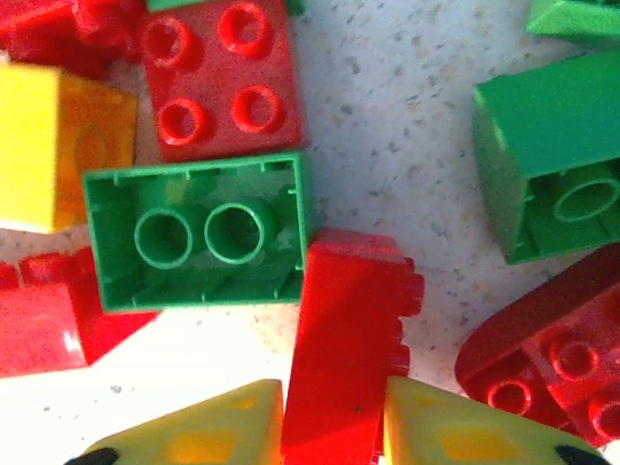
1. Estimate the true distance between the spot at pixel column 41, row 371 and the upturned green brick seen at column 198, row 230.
44 mm
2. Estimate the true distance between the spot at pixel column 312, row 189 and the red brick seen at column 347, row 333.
38 mm
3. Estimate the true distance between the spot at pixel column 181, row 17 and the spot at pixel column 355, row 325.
72 mm
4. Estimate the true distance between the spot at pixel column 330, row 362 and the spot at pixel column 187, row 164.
50 mm
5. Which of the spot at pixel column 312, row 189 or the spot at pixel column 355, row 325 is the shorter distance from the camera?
That's the spot at pixel column 355, row 325.
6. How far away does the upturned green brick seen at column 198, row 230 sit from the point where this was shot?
It's 101 mm away.
